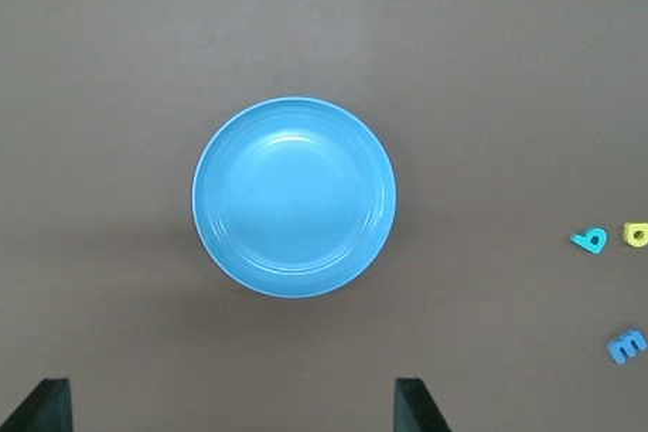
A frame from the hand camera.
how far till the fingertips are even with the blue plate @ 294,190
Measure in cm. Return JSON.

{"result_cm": 38.8}

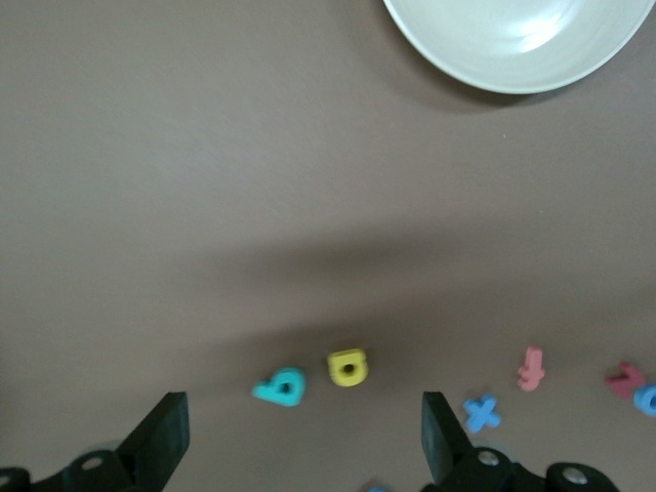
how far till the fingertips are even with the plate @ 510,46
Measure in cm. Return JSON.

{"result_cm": 12.1}

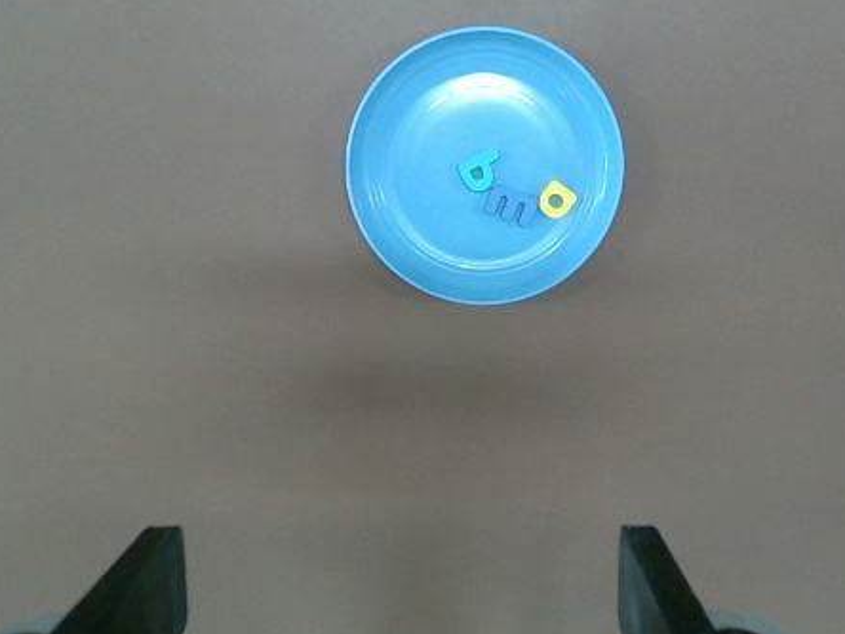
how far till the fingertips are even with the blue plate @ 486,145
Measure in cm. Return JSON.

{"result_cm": 38.5}

